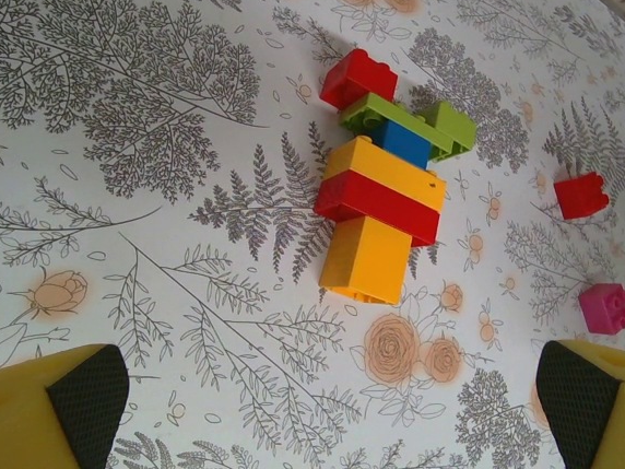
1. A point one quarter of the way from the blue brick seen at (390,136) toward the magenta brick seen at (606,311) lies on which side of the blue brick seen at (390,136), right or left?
right
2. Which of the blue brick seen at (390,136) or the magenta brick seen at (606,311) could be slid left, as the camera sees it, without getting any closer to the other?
the blue brick
